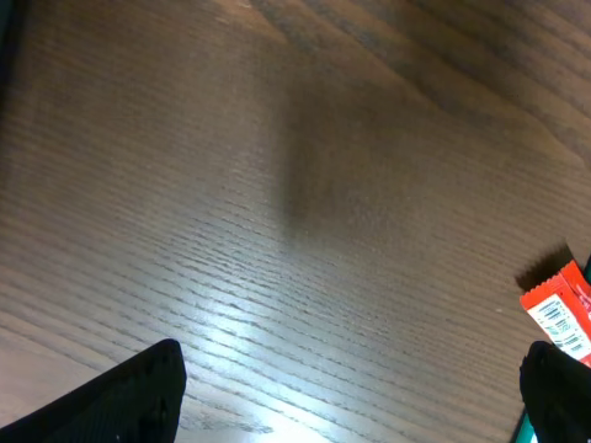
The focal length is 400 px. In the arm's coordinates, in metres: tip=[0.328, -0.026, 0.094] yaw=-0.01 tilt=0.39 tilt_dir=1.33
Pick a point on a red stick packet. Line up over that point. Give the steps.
Red stick packet: at (562, 305)
Spot straight below the gripper: (329, 274)
Gap right in the picture ≈ 0.110 m
Gap up in the picture ≈ -0.011 m
Picture right, in the arm's axes = (cos(yaw), sin(yaw)) = (cos(-0.01), sin(-0.01)) = (1.000, -0.010)
Picture up, in the arm's axes = (-sin(yaw), cos(yaw)) = (0.010, 1.000)
Move = gap right * picture right + gap up * picture up = 0.110 * (1.000, -0.010) + (-0.011) * (0.010, 1.000) = (0.110, -0.012) m
Goal = tip + move = (0.328, -0.026) + (0.110, -0.012) = (0.438, -0.038) m
Distance to move = sqrt(0.110^2 + (-0.012)^2) = 0.111 m
Lined up already (within 0.02 m)? 0.111 >= 0.02, so no
